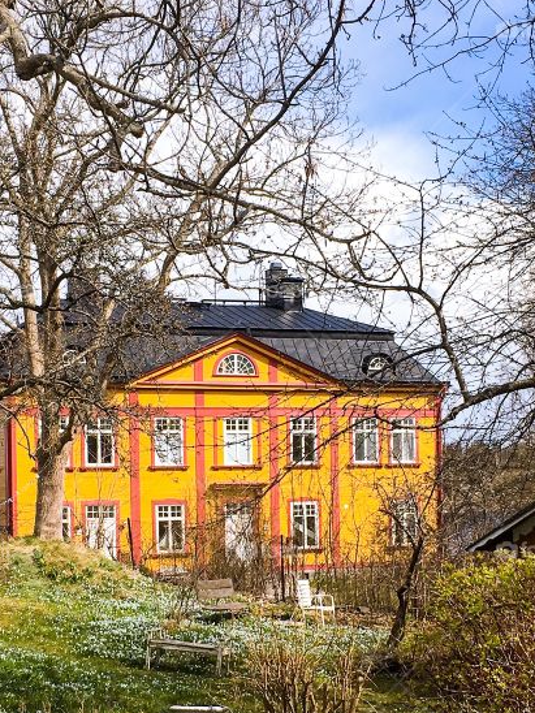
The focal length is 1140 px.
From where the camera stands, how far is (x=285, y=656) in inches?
364

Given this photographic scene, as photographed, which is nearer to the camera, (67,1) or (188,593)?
(67,1)

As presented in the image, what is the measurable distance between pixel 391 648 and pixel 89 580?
10306 millimetres

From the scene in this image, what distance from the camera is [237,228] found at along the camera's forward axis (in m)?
7.49

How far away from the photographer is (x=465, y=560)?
13868 millimetres

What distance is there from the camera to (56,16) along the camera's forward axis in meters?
6.44

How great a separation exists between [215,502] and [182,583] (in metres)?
9.25

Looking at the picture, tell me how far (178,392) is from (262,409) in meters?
29.1

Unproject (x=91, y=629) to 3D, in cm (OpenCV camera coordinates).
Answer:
(-292, 454, 1857)

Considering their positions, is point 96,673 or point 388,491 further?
point 388,491

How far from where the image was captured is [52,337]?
959 inches

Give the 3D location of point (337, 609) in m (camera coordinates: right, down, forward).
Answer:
(1.42, 5.12, 22.64)

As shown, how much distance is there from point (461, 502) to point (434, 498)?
276 mm

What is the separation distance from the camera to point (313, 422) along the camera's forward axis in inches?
358

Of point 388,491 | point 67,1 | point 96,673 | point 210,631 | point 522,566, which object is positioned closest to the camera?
point 67,1

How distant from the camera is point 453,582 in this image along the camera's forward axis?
9.36m

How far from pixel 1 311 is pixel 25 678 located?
8697mm

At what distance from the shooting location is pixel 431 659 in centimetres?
970

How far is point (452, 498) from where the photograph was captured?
34.2ft

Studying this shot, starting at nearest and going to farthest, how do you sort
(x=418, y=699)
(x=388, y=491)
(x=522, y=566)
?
(x=522, y=566) < (x=418, y=699) < (x=388, y=491)

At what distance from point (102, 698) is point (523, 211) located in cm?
746

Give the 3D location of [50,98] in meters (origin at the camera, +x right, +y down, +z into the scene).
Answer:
(-2.96, -3.47, 15.89)

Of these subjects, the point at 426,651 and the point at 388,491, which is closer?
the point at 426,651
